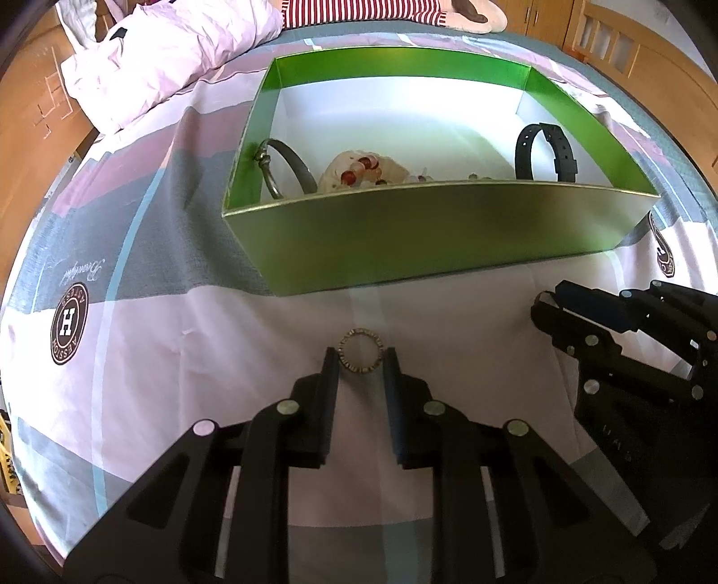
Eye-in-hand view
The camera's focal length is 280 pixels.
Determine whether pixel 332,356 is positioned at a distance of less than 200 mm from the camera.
yes
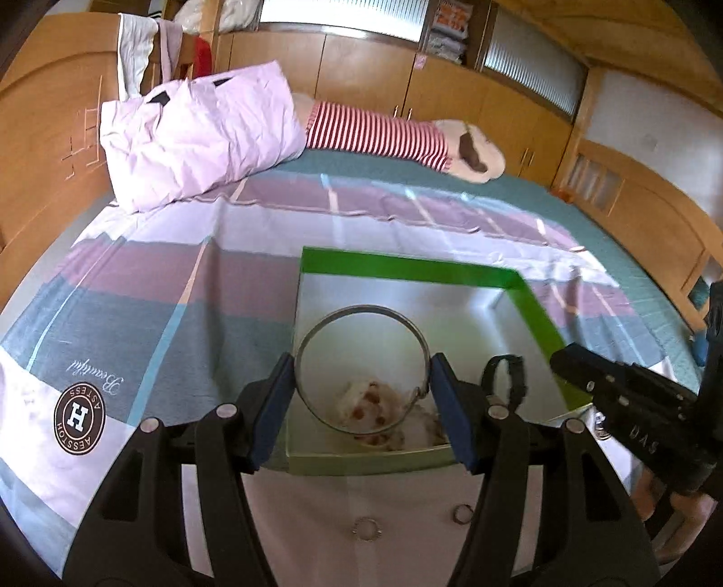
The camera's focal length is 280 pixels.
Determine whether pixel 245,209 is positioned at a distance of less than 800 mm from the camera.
yes
